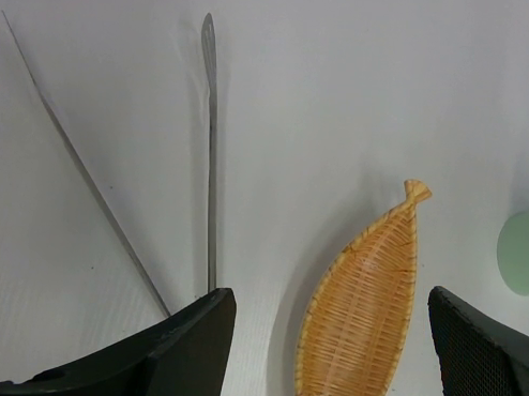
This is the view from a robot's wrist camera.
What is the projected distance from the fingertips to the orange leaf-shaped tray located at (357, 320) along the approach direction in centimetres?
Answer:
12.0 centimetres
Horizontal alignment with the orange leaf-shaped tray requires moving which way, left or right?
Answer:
Right
